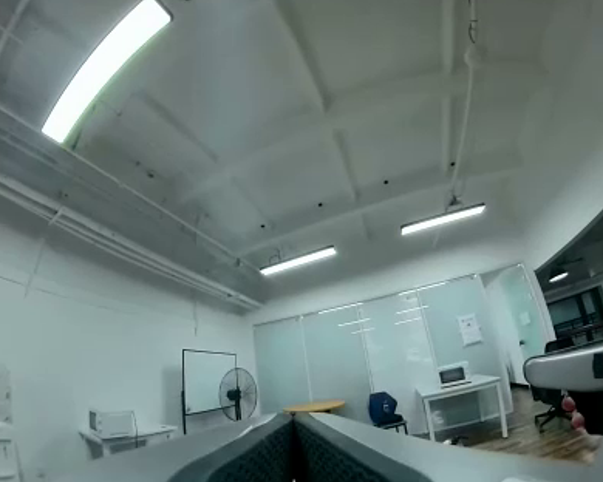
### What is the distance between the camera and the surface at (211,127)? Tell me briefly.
It's roughly 2.45 m from the lens.

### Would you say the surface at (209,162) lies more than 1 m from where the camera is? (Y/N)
Y

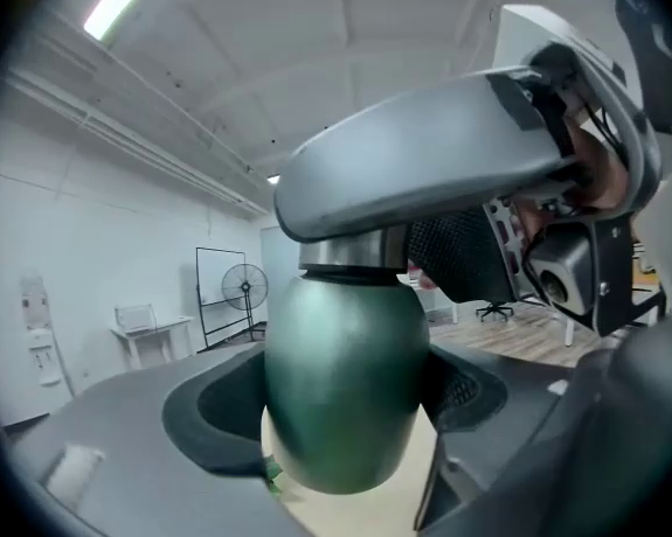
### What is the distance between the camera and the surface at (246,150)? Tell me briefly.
It's roughly 2.84 m from the lens.

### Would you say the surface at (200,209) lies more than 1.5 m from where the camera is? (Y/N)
Y

